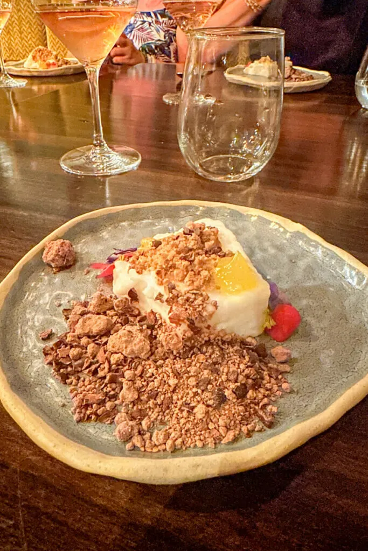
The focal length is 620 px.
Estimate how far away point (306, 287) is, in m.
0.68
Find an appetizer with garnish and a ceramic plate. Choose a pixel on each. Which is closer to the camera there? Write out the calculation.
Appetizer with garnish: at (44, 59), depth ~ 151.3 cm
Ceramic plate: at (289, 87), depth ~ 128.3 cm
Compare the depths: 128.3 < 151.3
Closer: ceramic plate
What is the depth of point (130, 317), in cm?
65.0
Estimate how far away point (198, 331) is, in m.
0.63
